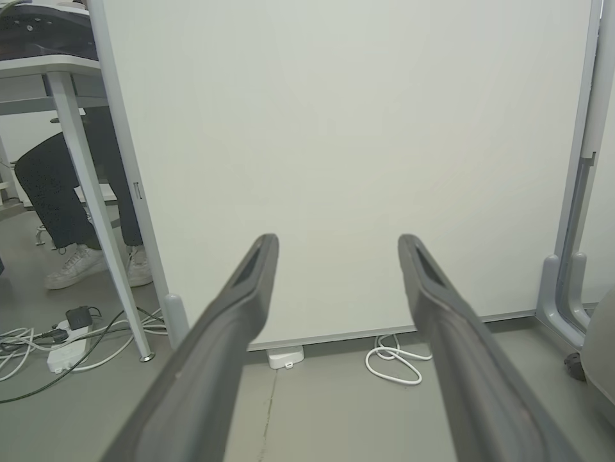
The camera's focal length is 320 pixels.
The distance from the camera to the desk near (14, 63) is 26.9 in.
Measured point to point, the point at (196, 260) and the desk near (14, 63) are 21.8 in apart.
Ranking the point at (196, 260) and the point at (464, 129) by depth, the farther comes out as the point at (196, 260).
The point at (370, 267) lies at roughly 29.8 in from the camera.
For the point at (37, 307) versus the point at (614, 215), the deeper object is the point at (37, 307).
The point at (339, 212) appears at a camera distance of 27.9 in.
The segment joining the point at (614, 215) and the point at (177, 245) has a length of 42.5 in.
